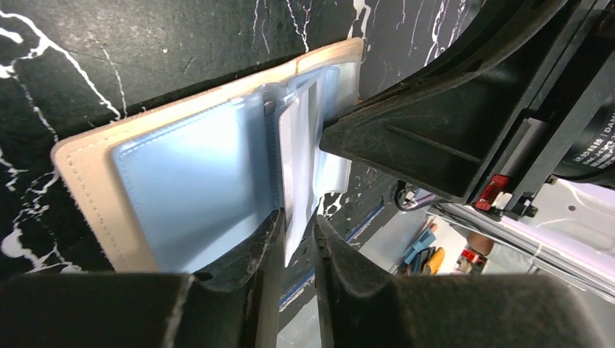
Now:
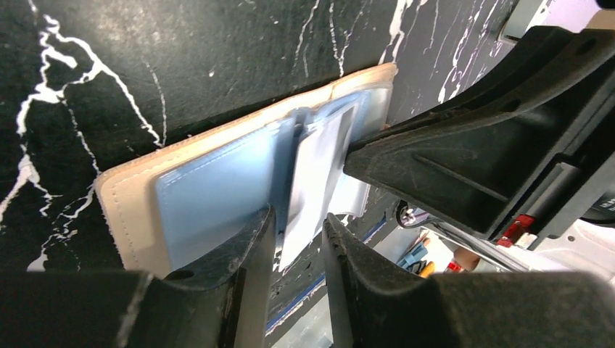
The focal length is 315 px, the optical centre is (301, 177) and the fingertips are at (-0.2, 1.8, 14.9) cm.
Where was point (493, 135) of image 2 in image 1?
[461, 98]
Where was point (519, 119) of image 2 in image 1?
[483, 78]
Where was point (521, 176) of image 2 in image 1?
[492, 136]
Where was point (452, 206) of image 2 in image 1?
[430, 174]
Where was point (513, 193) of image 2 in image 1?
[485, 154]
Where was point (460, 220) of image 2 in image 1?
[438, 186]
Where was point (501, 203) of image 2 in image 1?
[475, 165]
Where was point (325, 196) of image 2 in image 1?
[310, 177]
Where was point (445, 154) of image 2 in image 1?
[417, 121]
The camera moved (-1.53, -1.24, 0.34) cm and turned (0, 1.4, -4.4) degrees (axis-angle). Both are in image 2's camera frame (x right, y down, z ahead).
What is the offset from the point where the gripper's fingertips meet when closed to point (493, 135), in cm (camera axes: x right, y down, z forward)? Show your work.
Same point in image 1: (461, 98)
Lens distortion: small
Without the rotation = (461, 98) rotated by (0, -1.4, 4.4) degrees = (457, 111)
Disparity in x = 457 - 493 = -36 px
Pixels from centre = 457 - 301 = 156 px
Depth = (focal length * move right - pixels from centre * move ahead) / disparity = (315 * (-1.53) - 156 * 0.34) / (-36) = (-481.95 - 53.04) / (-36) = -534.99 / (-36) = 14.9 cm
Right of the camera = (x - centre x) * depth / focal length = (493 - 301) * 14.9 / 315 = 9.1 cm
Down from the camera = (y - centre y) * depth / focal length = (135 - 177) * 14.9 / 315 = -2.0 cm
Offset = (right, down, depth) - fingertips = (9.1, -2.0, 14.9) - (-0.2, 1.8, 14.9) = (9.3, -3.8, 0.0) cm
If I closed now, would that point be between the fingertips? no
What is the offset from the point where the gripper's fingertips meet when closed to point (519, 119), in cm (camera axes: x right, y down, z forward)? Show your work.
Same point in image 1: (483, 78)
Lens distortion: small
Without the rotation = (483, 78) rotated by (0, -1.4, 4.4) degrees = (480, 93)
Disparity in x = 480 - 519 = -39 px
Pixels from centre = 480 - 301 = 179 px
Depth = (focal length * move right - pixels from centre * move ahead) / disparity = (315 * (-1.53) - 179 * 0.34) / (-39) = (-481.95 - 60.86) / (-39) = -542.81 / (-39) = 13.9 cm
Right of the camera ~ 9.8 cm
Down from the camera ~ -2.6 cm
Offset = (right, down, depth) - fingertips = (9.8, -2.6, 13.9) - (-0.2, 1.8, 14.9) = (10.0, -4.4, -1.0) cm
If I closed now, would that point be between the fingertips? no
